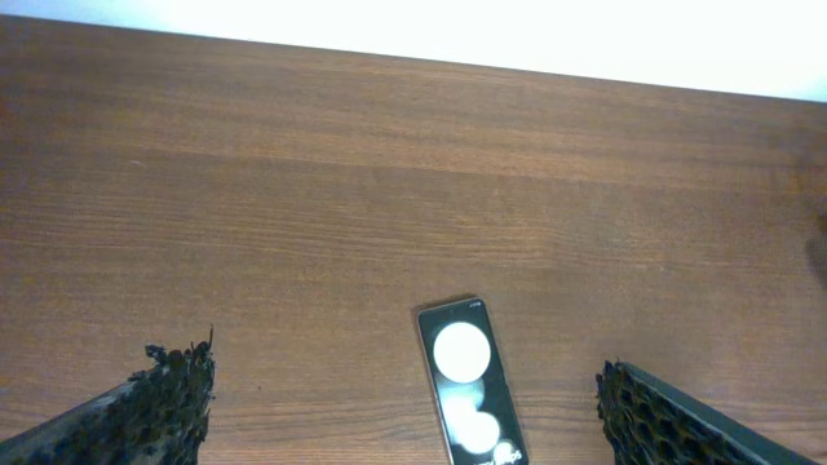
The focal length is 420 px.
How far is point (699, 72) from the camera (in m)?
0.532
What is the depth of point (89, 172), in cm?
41.7
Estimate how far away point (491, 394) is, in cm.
40.4
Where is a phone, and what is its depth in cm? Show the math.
Location: (481, 428)
Edges: (437, 397), (506, 378)
Apparent size = √((506 − 437)² + (397 − 378)²) = 72 px
Real size ≈ 7.0 cm
Depth = focal length × real size ÷ apparent size = 420 × 7.0 ÷ 72 = 40.8 cm
